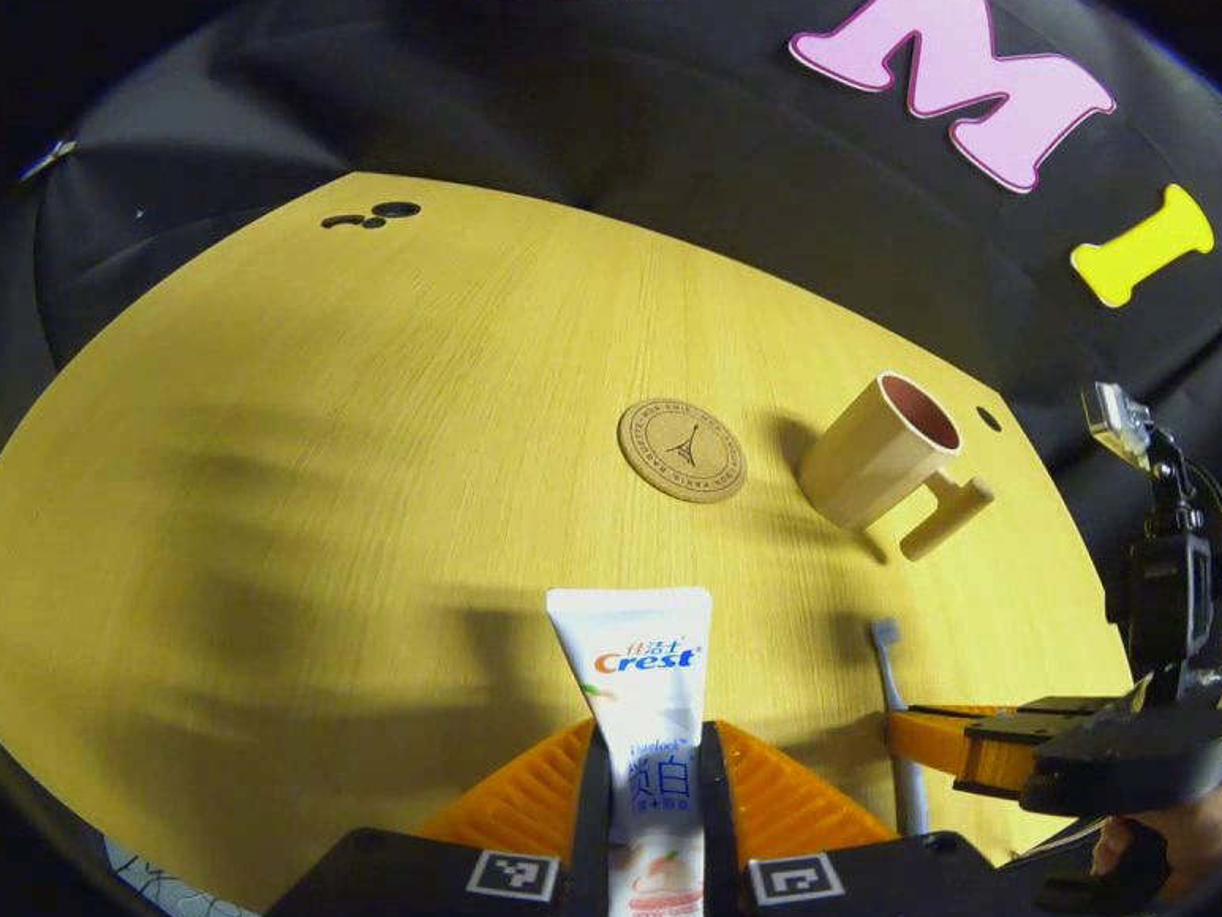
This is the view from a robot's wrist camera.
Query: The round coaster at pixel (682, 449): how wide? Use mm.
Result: approx. 89 millimetres
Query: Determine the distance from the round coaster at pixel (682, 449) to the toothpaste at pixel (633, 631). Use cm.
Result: approx. 21.3 centimetres
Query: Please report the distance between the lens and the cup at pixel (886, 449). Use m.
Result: approx. 0.284 metres
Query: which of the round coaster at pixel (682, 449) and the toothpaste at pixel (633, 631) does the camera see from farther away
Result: the round coaster
